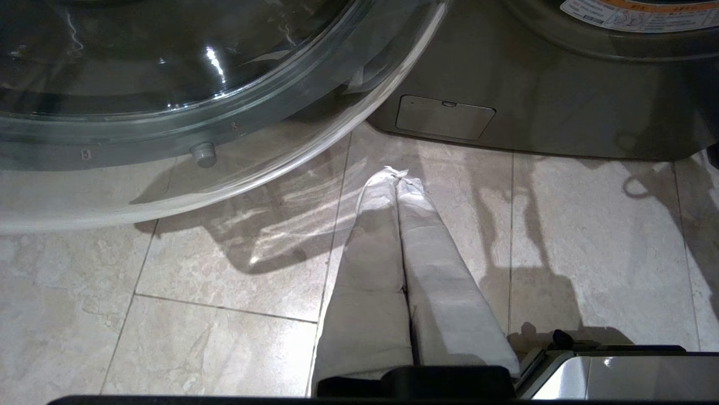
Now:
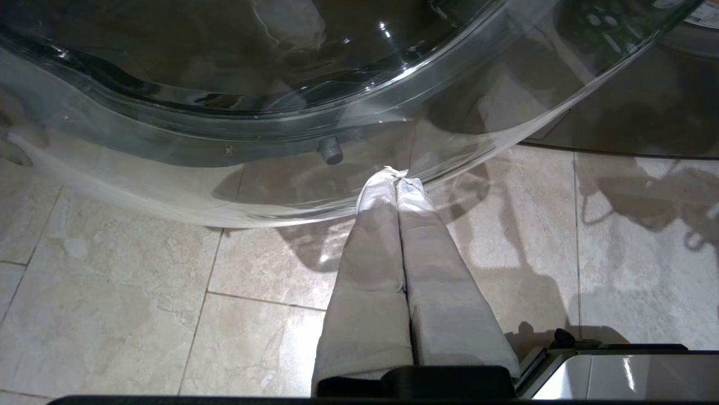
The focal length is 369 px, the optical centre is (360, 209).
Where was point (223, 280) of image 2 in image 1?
[151, 282]
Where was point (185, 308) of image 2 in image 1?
[111, 310]
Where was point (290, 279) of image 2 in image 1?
[219, 281]
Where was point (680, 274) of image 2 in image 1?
[612, 275]
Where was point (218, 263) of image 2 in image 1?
[147, 265]
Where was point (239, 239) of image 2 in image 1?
[170, 241]
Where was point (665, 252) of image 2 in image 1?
[599, 253]
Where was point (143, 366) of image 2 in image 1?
[64, 369]
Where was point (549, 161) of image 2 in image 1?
[488, 162]
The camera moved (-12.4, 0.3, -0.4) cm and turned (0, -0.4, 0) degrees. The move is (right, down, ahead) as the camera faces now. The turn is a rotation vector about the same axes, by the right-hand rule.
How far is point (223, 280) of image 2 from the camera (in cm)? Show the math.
Match in image 1: (151, 282)
Lens distortion: small
Corrected for the turn = (151, 282) rotated by (0, 0.4, 0) degrees = (154, 282)
Shift in x = 154 - 223 = -69 px
Pixels from centre = 154 - 360 = -206 px
Depth = (focal length * move right - pixels from centre * move ahead) / shift = (369 * (-12.4) - (-206) * (-0.4)) / (-69) = (-4575.6 - 82.4) / (-69) = -4658 / (-69) = 67.5 cm
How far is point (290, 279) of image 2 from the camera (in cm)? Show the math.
Match in image 1: (219, 281)
Lens distortion: small
Corrected for the turn = (219, 281) rotated by (0, 0.4, 0) degrees = (222, 281)
Shift in x = 222 - 290 = -68 px
Pixels from centre = 222 - 360 = -138 px
Depth = (focal length * move right - pixels from centre * move ahead) / shift = (369 * (-12.4) - (-138) * (-0.4)) / (-68) = (-4575.6 - 55.2) / (-68) = -4630.8 / (-68) = 68.1 cm
